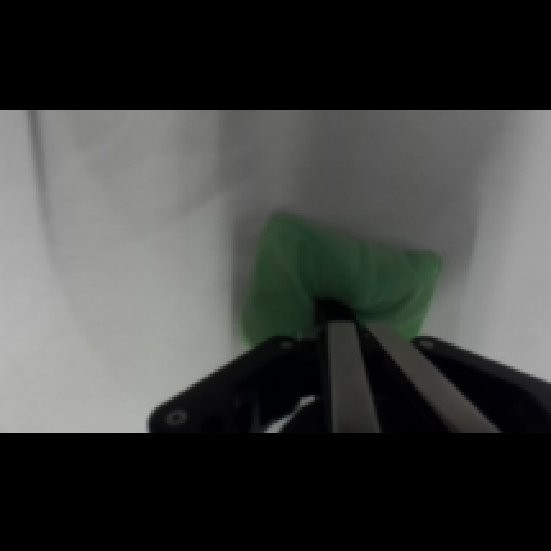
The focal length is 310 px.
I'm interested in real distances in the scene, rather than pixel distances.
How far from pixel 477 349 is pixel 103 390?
0.226m

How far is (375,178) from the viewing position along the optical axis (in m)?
0.165

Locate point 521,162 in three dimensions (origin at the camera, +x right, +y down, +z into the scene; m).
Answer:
(0.130, -0.060, 0.165)

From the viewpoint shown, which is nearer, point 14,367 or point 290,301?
point 290,301

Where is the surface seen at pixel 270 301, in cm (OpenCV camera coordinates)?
(-0.3, 1.3, 16.1)

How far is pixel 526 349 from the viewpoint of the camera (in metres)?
0.185

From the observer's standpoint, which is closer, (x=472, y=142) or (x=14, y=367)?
(x=472, y=142)

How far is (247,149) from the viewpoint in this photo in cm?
16.2

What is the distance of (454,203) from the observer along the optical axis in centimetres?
16.8

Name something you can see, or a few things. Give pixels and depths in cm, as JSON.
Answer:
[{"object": "green triangle", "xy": [337, 285], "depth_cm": 15.2}, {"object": "white bench", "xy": [114, 267], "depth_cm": 17.3}]

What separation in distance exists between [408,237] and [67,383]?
0.714 feet

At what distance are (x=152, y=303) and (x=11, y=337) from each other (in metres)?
0.087

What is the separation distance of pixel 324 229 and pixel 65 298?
0.496 ft

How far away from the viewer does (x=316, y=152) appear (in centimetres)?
16.2

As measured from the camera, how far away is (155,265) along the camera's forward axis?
17.3cm

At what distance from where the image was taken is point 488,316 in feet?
0.594

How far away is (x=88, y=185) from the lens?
16.5 centimetres
